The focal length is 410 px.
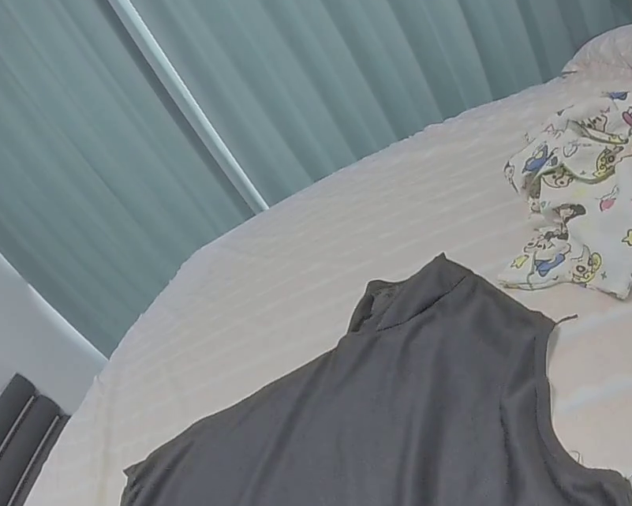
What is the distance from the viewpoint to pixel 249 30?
1.608 m

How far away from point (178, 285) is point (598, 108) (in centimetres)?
131.5

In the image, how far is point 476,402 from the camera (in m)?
0.308

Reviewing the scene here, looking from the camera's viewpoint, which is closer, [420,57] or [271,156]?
[420,57]

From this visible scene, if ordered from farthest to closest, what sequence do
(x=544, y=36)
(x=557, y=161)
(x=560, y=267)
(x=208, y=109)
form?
1. (x=208, y=109)
2. (x=544, y=36)
3. (x=557, y=161)
4. (x=560, y=267)

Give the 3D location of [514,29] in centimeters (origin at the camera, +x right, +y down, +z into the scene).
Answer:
(66.7, -88.2, 141.0)

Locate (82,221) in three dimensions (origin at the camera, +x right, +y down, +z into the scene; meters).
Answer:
(-1.204, -0.217, 2.130)

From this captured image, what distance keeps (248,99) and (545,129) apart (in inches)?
54.85

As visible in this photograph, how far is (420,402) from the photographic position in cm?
34.2

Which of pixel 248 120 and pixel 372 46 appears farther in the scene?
pixel 248 120

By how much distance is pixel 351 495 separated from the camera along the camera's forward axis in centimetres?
30.4

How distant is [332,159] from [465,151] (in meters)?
0.924

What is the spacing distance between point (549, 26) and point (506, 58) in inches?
8.20

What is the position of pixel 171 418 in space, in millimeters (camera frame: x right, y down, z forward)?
(-250, 255, 645)

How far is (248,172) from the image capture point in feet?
6.179

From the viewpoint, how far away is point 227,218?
6.577 ft

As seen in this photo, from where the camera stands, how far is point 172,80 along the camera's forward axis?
173.8 centimetres

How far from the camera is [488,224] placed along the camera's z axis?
561mm

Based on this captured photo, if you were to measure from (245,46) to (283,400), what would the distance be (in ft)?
5.036

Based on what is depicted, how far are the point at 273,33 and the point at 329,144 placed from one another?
0.483 meters

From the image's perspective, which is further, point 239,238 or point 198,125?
point 198,125

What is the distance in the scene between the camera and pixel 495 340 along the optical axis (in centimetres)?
35.1

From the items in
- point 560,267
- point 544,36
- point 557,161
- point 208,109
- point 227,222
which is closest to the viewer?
point 560,267
